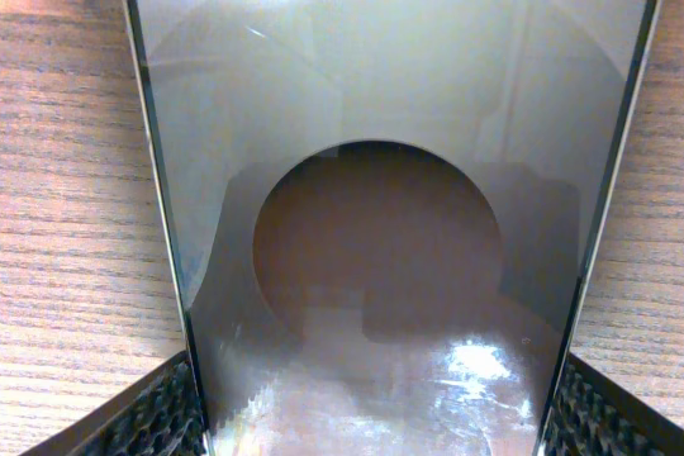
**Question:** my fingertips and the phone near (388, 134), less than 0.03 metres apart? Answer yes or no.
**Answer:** No

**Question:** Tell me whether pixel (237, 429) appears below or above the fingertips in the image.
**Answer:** Below

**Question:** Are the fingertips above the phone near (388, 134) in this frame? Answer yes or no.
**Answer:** No

